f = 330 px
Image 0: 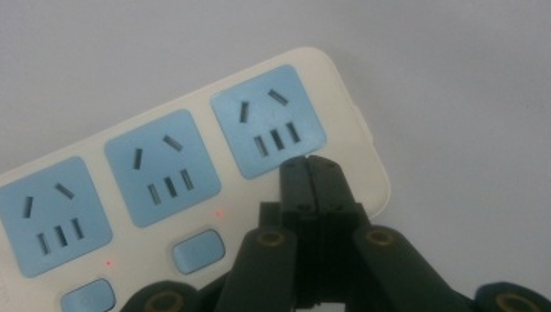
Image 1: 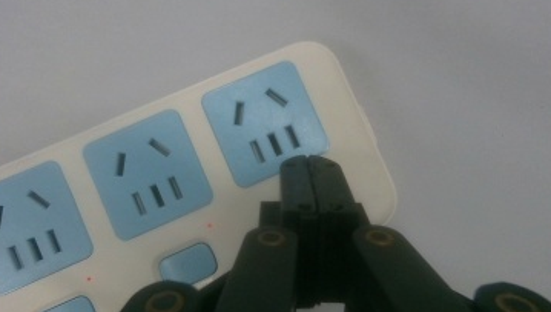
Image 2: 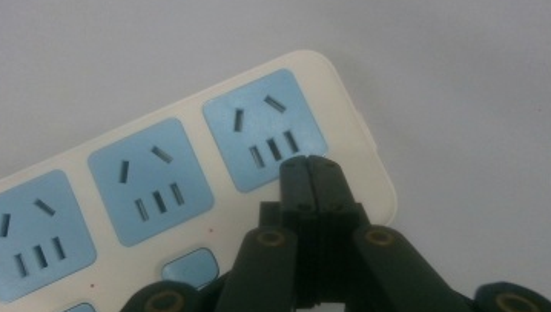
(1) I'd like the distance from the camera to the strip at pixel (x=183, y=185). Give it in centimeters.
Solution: 11.1cm
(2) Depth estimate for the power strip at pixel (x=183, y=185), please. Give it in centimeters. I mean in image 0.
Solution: 11.9cm
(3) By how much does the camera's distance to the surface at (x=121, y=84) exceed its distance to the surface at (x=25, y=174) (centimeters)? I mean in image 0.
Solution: 3.3cm
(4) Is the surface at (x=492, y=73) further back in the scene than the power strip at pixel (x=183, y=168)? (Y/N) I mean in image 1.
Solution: Y
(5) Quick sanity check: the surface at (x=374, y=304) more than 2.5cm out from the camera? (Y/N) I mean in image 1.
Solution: Y
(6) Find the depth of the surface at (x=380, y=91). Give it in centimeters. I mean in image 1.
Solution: 14.5cm
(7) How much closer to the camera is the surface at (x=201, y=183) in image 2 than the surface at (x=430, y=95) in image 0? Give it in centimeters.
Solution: 4.6cm
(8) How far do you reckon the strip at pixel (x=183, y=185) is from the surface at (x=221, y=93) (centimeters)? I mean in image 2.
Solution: 3.4cm
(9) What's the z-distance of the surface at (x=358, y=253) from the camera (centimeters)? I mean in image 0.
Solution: 6.8cm
